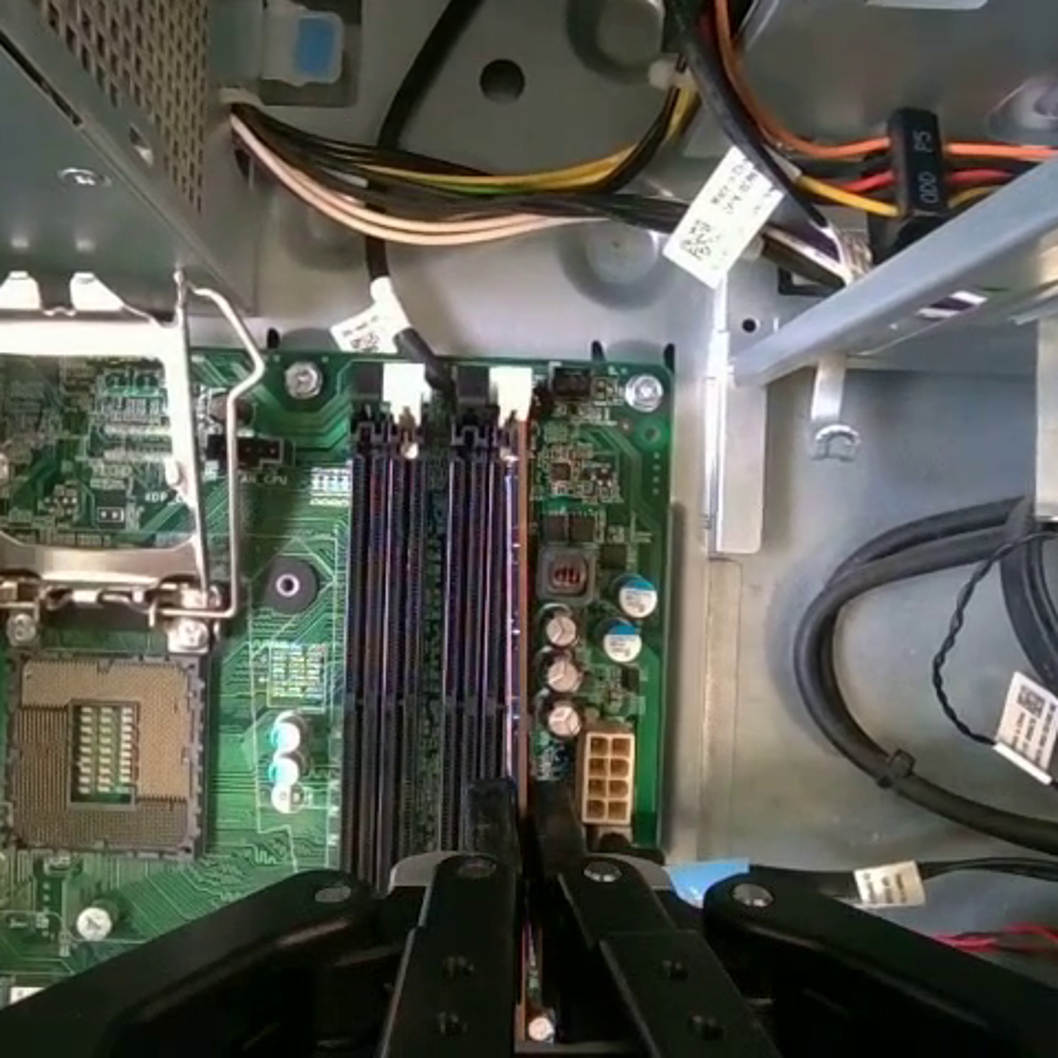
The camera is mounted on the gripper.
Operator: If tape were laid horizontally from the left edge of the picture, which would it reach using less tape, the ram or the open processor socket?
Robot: the open processor socket
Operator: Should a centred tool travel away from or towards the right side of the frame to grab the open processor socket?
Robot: away from
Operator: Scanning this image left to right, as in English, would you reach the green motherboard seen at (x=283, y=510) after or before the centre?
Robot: before
